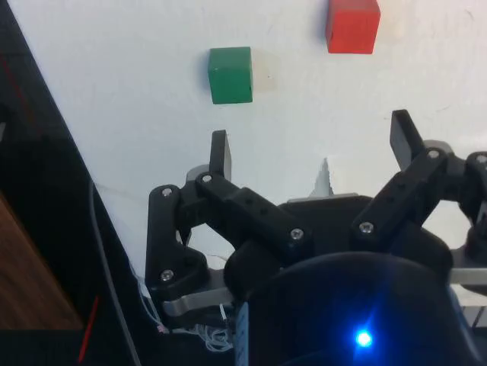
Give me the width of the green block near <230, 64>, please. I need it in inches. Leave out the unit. 2.0
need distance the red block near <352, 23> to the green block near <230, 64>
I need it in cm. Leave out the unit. 14.2
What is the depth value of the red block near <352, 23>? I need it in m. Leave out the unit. 0.493
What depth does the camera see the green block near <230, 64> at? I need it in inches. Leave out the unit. 21.3
